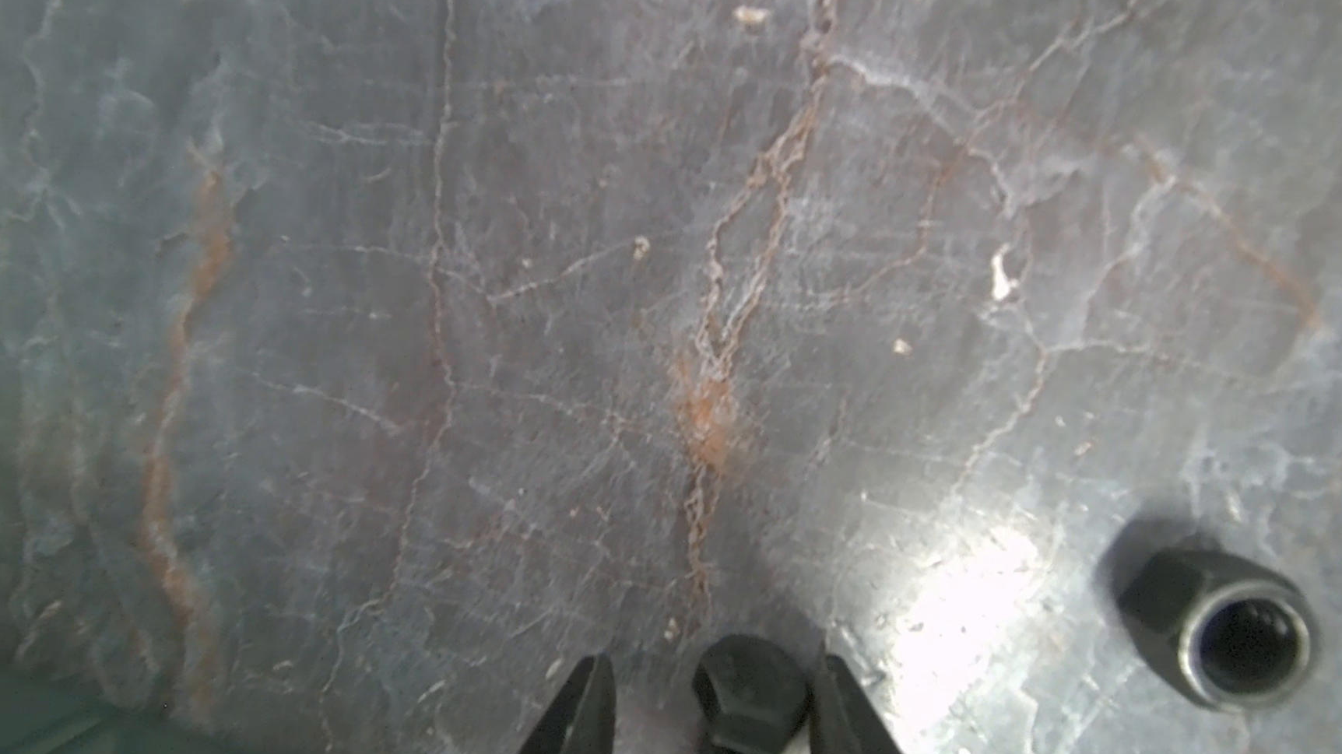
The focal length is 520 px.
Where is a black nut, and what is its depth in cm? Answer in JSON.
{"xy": [1218, 617], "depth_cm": 8.6}
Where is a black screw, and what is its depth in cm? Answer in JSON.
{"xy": [751, 689], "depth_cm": 8.6}
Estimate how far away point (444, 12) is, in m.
0.092
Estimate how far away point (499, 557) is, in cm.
10.0
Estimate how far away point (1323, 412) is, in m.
0.088
